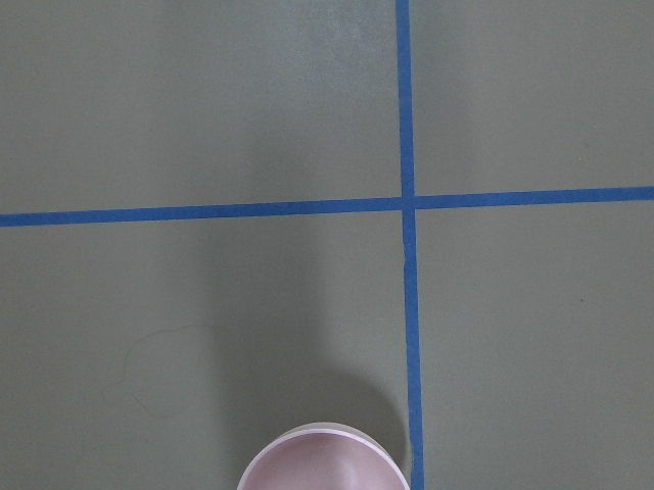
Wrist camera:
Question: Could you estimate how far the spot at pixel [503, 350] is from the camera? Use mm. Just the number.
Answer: 358

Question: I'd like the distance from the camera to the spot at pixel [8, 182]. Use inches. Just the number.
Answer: 15.2

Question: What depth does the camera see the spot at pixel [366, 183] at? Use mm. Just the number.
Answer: 365

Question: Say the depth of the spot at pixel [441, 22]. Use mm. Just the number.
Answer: 360

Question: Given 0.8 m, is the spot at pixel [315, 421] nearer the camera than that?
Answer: Yes

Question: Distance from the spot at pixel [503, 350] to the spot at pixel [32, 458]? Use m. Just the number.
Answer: 0.389

